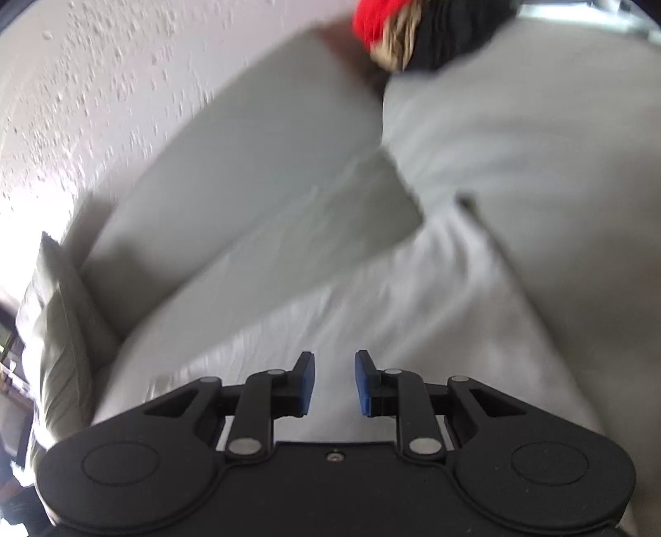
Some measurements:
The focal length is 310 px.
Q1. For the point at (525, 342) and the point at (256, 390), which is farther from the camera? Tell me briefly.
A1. The point at (525, 342) is the more distant one.

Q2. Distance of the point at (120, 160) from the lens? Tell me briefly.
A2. Close to 0.605 metres.

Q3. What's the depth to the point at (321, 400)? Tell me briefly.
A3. I'd estimate 0.187 metres.

